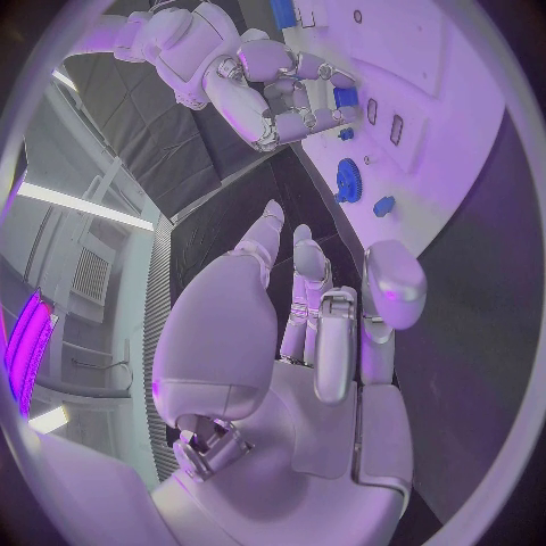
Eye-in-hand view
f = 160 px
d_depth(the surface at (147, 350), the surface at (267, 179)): 16.9 cm.
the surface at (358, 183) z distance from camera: 19.2 cm.
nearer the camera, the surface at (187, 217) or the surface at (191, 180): The surface at (191, 180).
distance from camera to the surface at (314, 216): 84.6 cm.
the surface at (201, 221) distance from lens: 118.6 cm.
